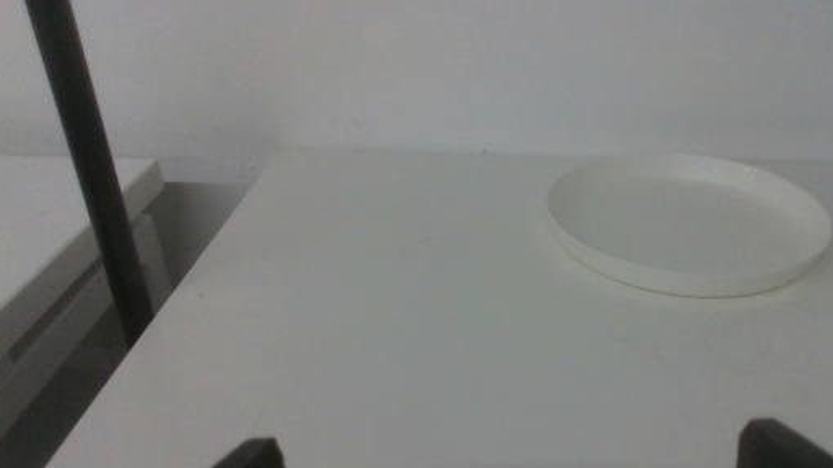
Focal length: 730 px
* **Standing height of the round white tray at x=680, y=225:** 2 centimeters
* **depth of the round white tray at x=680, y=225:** 51 centimeters
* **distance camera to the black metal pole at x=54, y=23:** 33 centimeters
